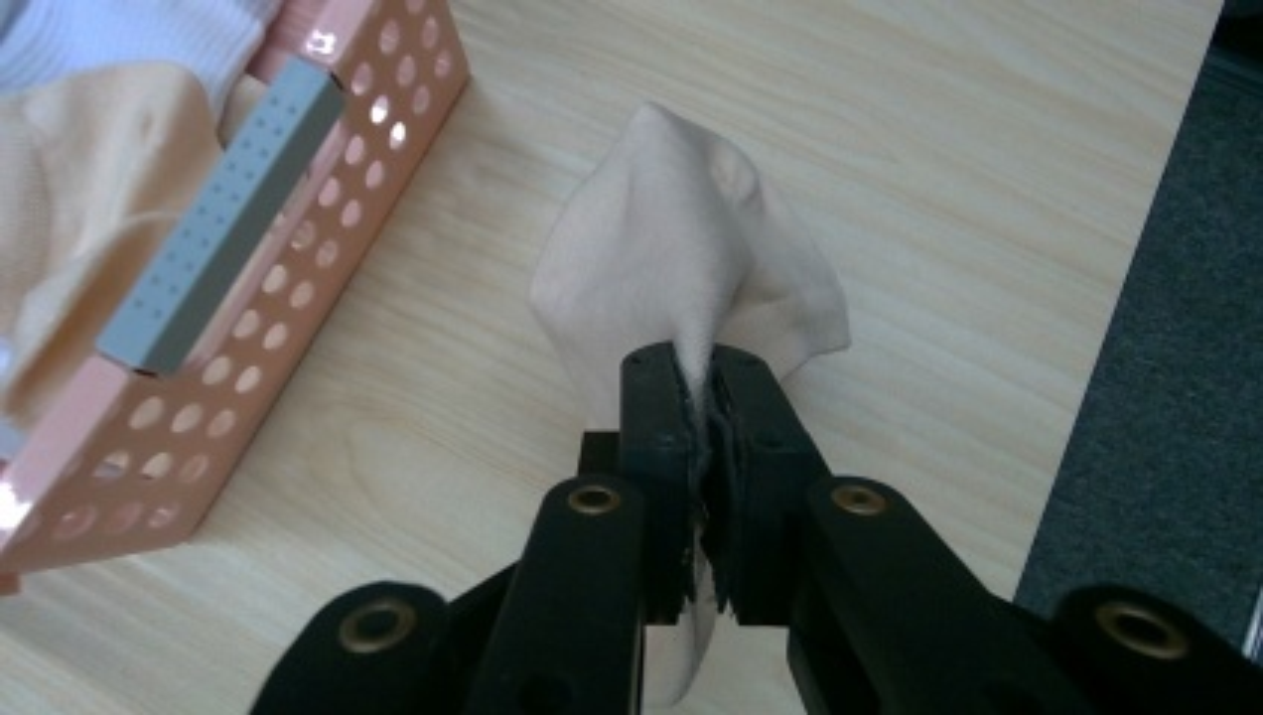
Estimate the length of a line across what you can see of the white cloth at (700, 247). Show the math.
Actual size ~ 6.5 cm
Endpoints: (544, 324), (785, 206)
Size in pixels = sqrt((785 - 544)**2 + (324 - 206)**2) = 268 px
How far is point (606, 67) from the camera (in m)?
0.243
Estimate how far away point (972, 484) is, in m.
0.208
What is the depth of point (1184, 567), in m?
0.872
